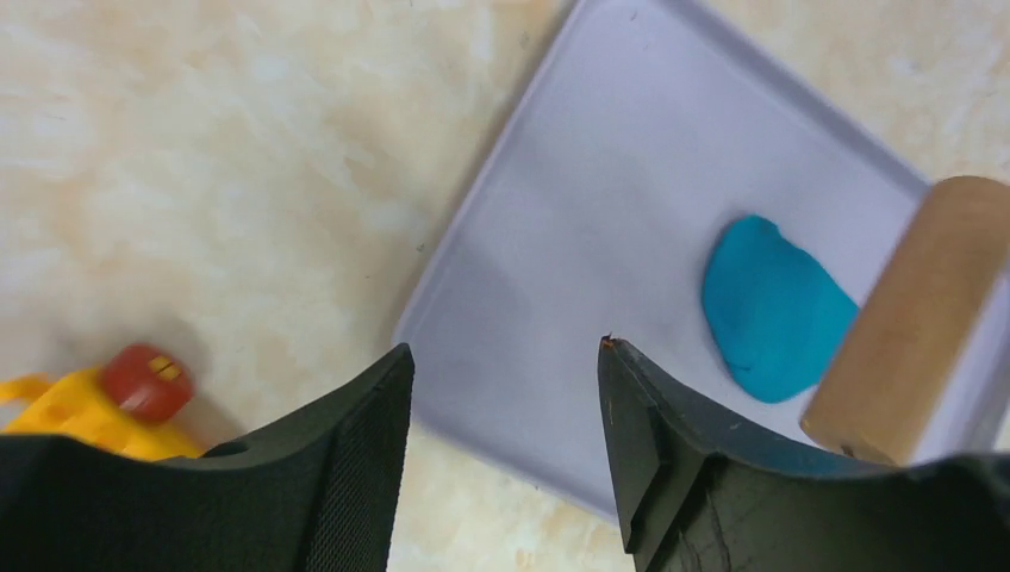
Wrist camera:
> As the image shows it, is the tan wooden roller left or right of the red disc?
right
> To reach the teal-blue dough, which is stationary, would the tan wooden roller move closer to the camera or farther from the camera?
farther
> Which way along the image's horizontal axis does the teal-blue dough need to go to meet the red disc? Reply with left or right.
left
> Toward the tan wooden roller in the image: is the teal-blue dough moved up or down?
down
